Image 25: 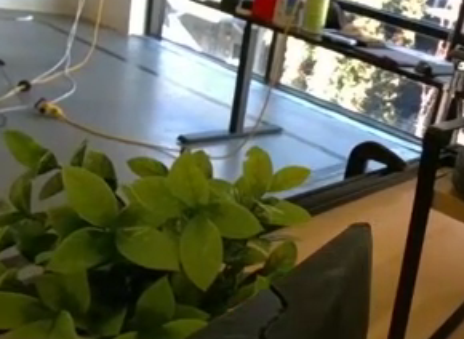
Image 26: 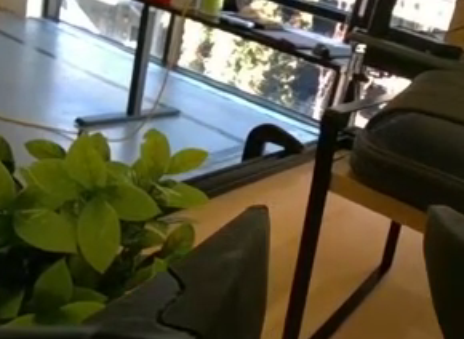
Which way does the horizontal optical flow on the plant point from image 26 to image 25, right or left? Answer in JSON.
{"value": "right"}
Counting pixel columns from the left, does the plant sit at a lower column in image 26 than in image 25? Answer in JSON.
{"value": "yes"}
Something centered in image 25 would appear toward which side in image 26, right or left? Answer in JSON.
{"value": "left"}
